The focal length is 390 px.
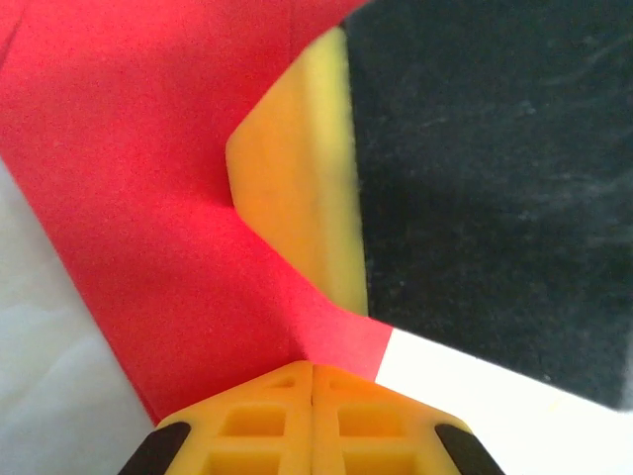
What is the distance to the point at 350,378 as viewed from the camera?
81 mm

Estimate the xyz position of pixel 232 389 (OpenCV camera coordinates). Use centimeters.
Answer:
(-1.5, 2.9, 7.6)

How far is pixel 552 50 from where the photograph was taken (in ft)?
0.095

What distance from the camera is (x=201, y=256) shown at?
0.078m

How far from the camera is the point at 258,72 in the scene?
0.081 meters

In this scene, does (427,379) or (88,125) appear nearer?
(88,125)

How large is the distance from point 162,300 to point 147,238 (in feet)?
0.040

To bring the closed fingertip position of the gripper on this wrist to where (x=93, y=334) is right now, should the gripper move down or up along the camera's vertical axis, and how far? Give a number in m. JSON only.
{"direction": "up", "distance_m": 0.018}

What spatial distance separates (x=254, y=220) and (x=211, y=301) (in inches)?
0.84

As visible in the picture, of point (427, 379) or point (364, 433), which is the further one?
point (427, 379)

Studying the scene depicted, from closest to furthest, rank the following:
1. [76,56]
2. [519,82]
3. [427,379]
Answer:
[519,82]
[76,56]
[427,379]

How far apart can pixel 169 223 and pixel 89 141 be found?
1.9 cm

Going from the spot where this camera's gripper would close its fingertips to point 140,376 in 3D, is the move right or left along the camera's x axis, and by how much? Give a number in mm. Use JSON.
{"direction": "left", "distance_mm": 33}

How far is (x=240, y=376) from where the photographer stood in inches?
3.35

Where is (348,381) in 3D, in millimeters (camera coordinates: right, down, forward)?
(8, 29, 80)

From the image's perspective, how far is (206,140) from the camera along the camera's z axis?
76mm

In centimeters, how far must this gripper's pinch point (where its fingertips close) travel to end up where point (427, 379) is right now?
4.5

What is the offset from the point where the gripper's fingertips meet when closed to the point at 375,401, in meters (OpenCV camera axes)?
(0.011, -0.005, -0.022)

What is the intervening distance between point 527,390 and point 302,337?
11.3cm

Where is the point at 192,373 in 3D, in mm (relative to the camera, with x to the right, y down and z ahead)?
(-24, 27, 79)

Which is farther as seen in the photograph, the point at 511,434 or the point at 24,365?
the point at 511,434

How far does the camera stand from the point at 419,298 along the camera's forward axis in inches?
1.59

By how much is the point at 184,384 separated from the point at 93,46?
0.064 meters

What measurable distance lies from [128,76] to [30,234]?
0.102 feet

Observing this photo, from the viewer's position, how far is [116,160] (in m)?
0.067

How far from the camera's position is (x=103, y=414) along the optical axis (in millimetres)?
71

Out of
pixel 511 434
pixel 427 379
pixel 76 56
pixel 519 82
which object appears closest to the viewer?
pixel 519 82
